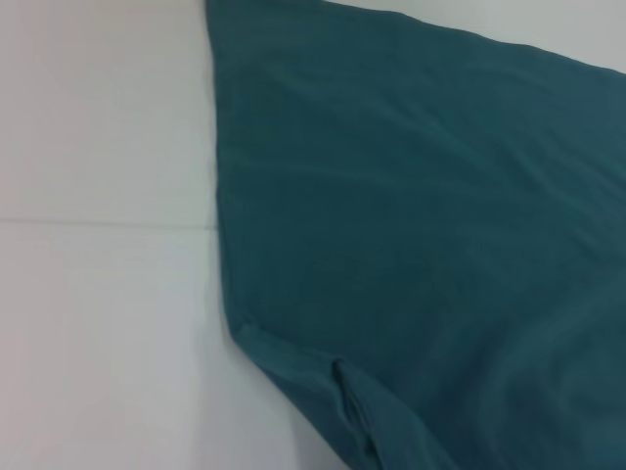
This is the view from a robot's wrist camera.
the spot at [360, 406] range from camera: 25.5 cm.
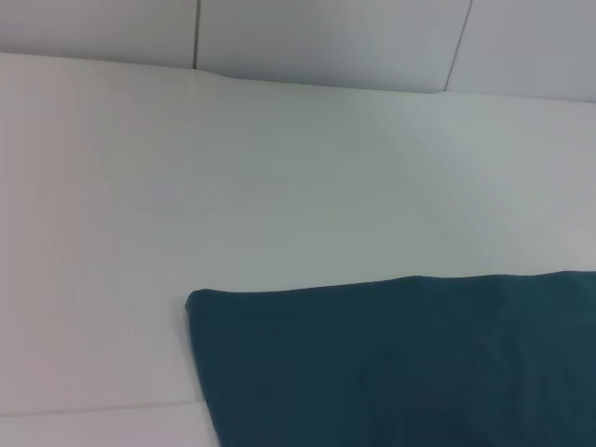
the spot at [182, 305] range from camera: 37.7 cm.
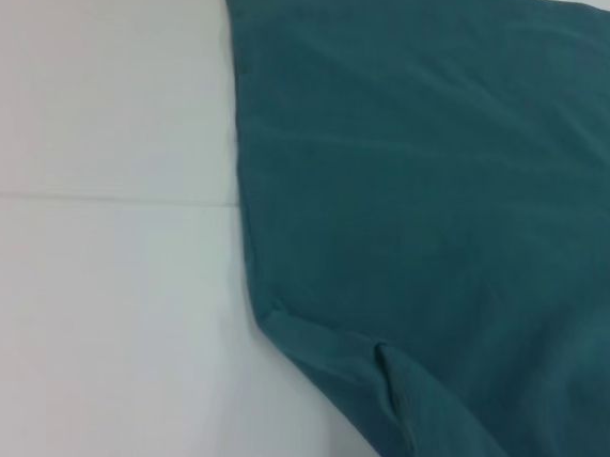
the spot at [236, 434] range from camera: 23.0 cm.
